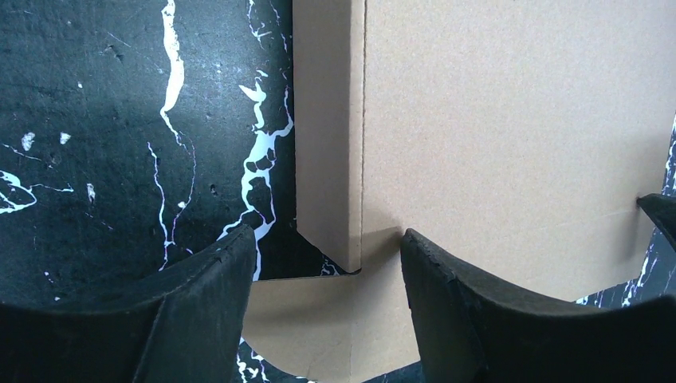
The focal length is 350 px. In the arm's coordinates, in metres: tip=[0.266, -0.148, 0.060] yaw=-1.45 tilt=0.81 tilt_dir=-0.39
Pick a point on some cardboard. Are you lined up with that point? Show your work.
Cardboard: at (485, 111)
Spot straight below the gripper: (324, 235)
Offset right in the image ≈ 0.072 m
Offset up in the image ≈ 0.055 m
Image right, in the arm's axes = (cos(yaw), sin(yaw)) = (cos(-1.45), sin(-1.45)) = (0.121, -0.993)
Image up, in the arm's axes = (-sin(yaw), cos(yaw)) = (0.993, 0.121)
Move = offset right × image right + offset up × image up = 0.072 × (0.121, -0.993) + 0.055 × (0.993, 0.121) = (0.063, -0.065) m
Target = tip + move = (0.266, -0.148) + (0.063, -0.065) = (0.329, -0.213) m
Length of the move = √(0.063² + (-0.065)²) = 0.091 m
Lined up (within 0.02 m)? 0.091 ≥ 0.02, so no
